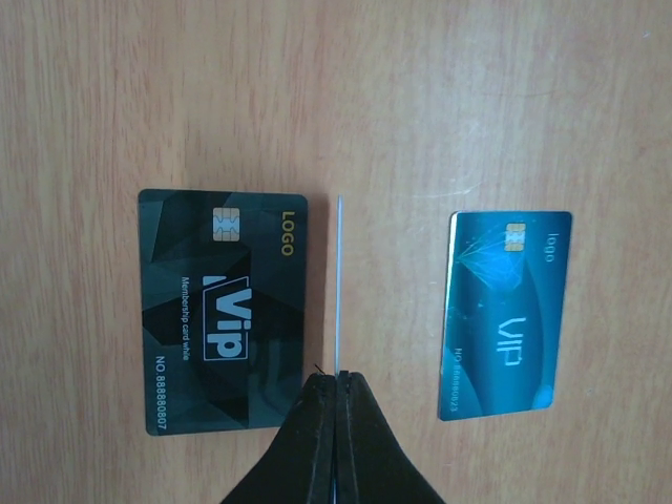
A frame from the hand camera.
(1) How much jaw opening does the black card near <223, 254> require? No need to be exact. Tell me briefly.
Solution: In reality, the black card near <223, 254> is 5 cm wide.
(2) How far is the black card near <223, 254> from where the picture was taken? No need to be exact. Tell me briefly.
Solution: The camera is separated from the black card near <223, 254> by 14 cm.
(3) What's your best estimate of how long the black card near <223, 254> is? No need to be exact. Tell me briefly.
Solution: The physical length of the black card near <223, 254> comes to roughly 8 cm.
